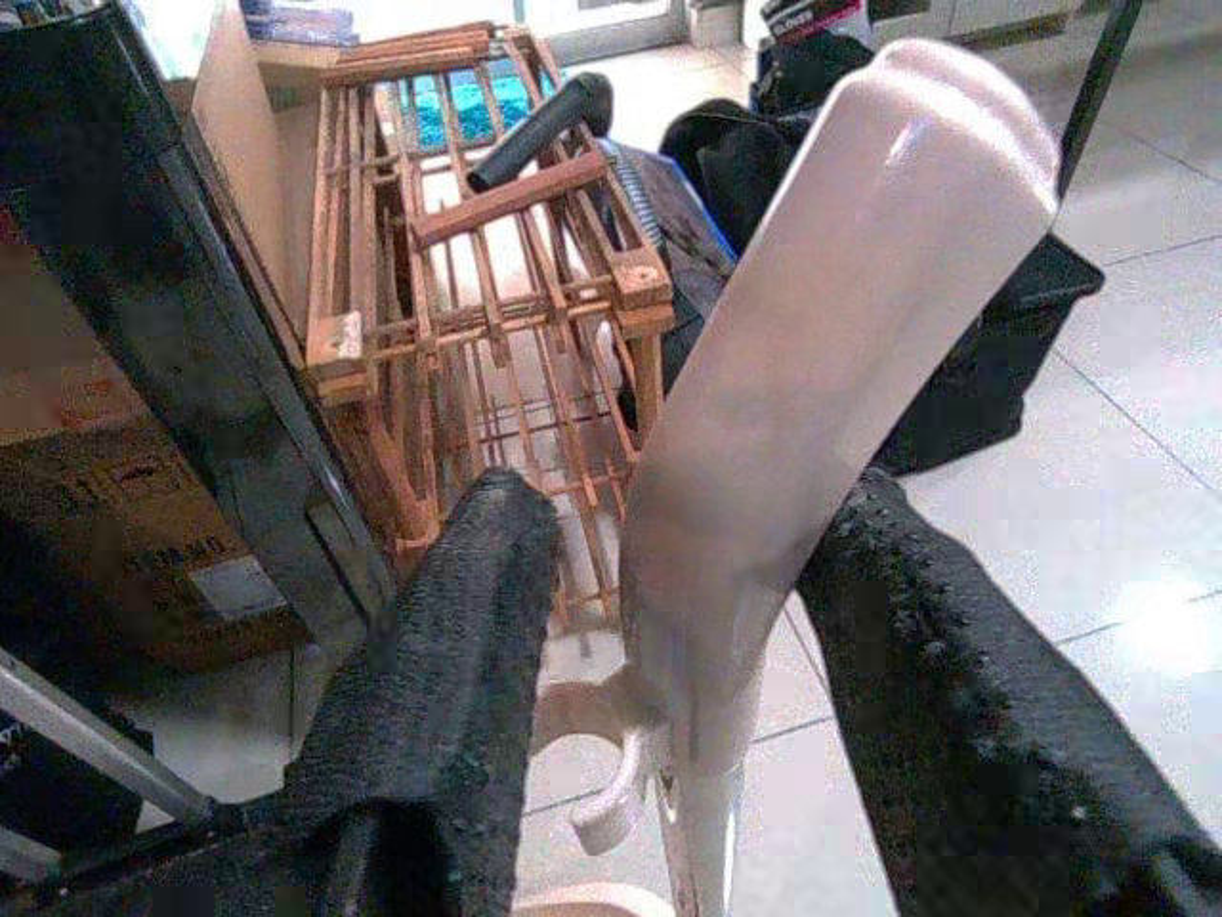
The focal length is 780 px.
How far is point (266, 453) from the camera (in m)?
0.485
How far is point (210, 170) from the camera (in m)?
0.390
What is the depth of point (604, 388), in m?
0.878
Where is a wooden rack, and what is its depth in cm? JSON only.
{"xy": [482, 323], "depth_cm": 54.4}
